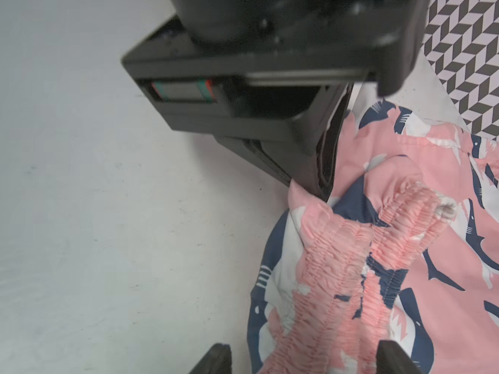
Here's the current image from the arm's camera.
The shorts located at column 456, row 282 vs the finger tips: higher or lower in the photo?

higher

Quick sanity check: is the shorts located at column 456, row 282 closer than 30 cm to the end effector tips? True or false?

true

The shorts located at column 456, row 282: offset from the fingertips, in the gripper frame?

14.0 cm to the right, then 5.7 cm down, then 9.1 cm forward

